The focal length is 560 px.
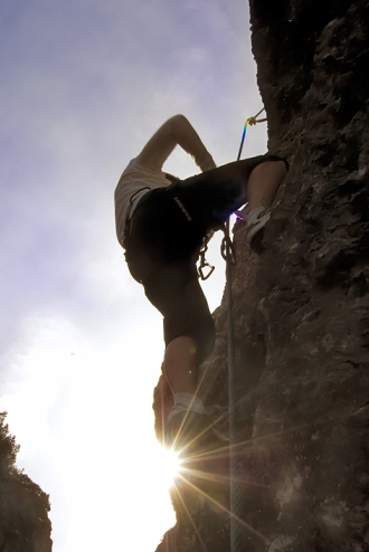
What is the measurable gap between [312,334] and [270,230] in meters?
0.85

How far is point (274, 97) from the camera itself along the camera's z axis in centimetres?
429

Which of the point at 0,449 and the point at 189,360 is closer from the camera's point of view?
the point at 189,360

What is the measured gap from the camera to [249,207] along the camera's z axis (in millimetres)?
3123

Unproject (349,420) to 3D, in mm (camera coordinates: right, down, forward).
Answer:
(655, 575, 2194)

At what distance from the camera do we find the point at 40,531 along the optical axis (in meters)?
17.1

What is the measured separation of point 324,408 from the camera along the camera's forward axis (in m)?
2.32

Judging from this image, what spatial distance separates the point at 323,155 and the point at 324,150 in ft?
0.14

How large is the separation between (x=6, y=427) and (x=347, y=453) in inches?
766

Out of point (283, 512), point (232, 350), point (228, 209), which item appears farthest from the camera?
point (228, 209)

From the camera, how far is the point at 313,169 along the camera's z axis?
320 centimetres

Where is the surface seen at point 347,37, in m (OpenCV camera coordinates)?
(0.98, -1.43, 3.42)

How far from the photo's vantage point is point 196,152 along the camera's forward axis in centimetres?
374

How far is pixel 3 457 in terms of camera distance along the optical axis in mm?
18265

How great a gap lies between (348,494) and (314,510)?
18cm

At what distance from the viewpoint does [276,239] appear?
321 cm

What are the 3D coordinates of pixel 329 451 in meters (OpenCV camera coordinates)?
(0.58, 0.70, 2.19)

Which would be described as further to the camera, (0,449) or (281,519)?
(0,449)

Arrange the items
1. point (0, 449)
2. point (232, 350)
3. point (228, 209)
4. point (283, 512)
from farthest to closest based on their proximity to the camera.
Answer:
point (0, 449) → point (228, 209) → point (232, 350) → point (283, 512)

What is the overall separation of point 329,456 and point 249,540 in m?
0.64

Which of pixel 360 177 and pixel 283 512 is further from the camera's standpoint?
pixel 360 177

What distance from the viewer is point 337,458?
2138mm

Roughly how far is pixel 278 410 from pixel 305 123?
6.24 ft
